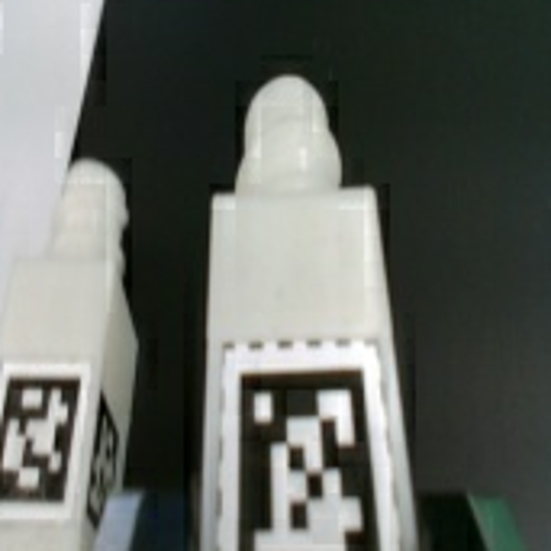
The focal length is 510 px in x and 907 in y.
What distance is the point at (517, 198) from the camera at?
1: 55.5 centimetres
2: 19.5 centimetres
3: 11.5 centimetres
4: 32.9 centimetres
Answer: 2
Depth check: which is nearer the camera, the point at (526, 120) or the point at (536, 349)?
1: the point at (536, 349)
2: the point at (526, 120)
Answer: 1
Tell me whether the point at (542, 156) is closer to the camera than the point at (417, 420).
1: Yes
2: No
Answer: 2
